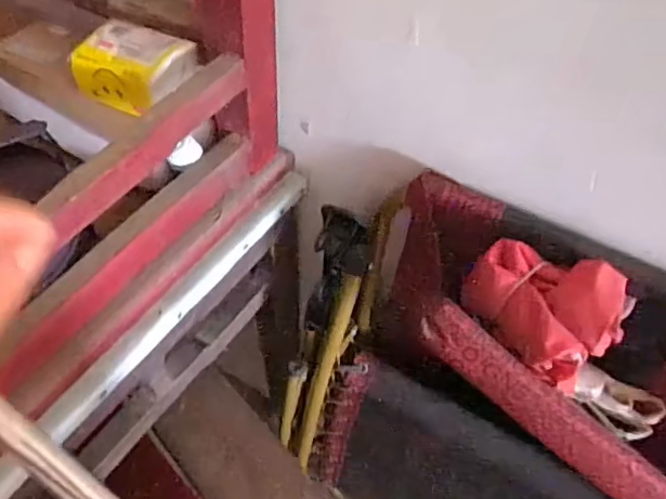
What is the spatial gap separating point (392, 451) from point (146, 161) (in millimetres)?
702

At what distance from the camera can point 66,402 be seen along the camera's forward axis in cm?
63.1

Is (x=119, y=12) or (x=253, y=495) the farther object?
(x=253, y=495)

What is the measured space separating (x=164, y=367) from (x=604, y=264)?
54.2 centimetres

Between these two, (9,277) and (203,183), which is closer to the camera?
(9,277)

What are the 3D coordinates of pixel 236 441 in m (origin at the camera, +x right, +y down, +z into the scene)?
(-0.169, 0.335, 1.052)

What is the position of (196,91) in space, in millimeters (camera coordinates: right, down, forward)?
(-146, -169, 638)

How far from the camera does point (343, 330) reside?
0.868 metres

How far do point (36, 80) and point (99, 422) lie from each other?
0.482 meters

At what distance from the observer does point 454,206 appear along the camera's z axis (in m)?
0.723

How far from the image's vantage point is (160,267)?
70.7 centimetres

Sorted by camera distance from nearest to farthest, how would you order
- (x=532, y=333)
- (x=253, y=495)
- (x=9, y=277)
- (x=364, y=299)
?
(x=9, y=277) → (x=532, y=333) → (x=364, y=299) → (x=253, y=495)

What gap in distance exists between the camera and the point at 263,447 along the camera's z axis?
3.432ft

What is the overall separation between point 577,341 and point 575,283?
0.063 m

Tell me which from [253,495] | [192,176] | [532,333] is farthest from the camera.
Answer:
[253,495]

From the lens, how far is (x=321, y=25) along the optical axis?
773mm

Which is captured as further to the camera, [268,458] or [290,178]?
[268,458]

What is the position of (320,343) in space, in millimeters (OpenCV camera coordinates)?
(-20, 140, 903)

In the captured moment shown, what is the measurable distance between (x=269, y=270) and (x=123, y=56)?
0.376 m

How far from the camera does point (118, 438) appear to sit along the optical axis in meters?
0.759

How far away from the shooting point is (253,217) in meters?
0.811

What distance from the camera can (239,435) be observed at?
1.056 metres

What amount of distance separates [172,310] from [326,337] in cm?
25.1
